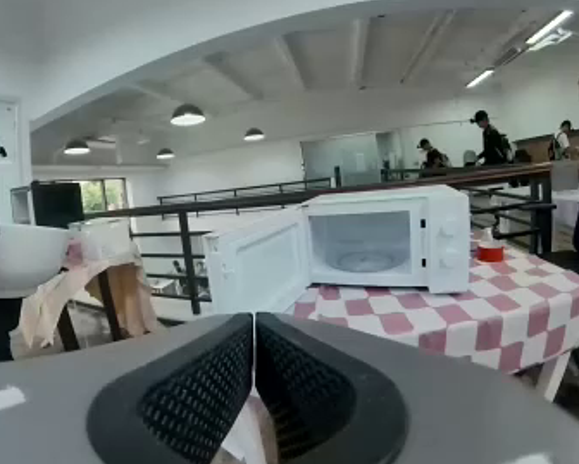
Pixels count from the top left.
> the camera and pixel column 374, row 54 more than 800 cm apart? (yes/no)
no
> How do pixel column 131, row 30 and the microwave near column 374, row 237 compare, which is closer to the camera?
microwave near column 374, row 237
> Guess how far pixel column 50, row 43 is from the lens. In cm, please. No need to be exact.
168
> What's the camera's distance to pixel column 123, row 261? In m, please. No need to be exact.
1.41
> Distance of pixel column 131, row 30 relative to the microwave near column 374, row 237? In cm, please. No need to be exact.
241
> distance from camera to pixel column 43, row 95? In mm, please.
1856
